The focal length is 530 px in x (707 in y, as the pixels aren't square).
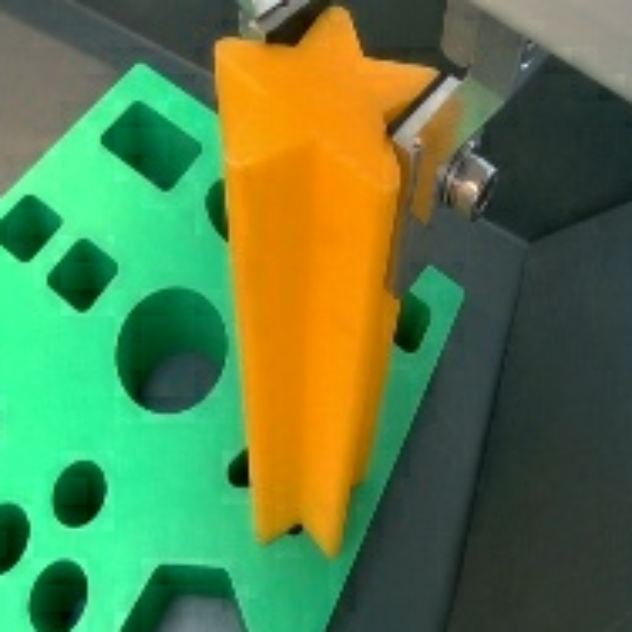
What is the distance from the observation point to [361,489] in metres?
0.237

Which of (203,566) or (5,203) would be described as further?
(5,203)

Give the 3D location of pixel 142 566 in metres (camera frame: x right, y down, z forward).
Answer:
(-0.070, 0.077, 0.213)

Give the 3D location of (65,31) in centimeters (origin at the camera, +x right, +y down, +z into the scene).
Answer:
(-20.0, -17.1, 41.7)

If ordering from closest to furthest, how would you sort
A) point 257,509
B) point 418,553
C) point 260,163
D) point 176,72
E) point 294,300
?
point 260,163 → point 294,300 → point 257,509 → point 418,553 → point 176,72

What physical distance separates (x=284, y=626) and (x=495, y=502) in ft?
0.415

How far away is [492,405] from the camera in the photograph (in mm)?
315

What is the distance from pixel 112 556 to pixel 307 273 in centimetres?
14.0

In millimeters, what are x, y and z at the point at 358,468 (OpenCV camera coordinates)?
(17, 45, 207)

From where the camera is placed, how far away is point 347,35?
0.432 feet

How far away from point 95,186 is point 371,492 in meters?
0.192

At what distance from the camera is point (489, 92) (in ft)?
0.331

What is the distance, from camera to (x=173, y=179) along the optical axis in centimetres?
34.2

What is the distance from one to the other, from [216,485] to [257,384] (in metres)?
0.091

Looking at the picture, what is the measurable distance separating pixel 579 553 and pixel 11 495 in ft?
0.810

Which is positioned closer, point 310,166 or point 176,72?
point 310,166

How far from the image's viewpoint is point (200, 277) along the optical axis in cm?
27.2

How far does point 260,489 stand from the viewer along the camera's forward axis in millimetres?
190

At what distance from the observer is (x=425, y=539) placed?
0.277 metres

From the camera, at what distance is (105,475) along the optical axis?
0.742 ft

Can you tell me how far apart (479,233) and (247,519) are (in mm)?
232

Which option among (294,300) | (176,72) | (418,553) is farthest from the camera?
(176,72)

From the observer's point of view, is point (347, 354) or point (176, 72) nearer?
point (347, 354)
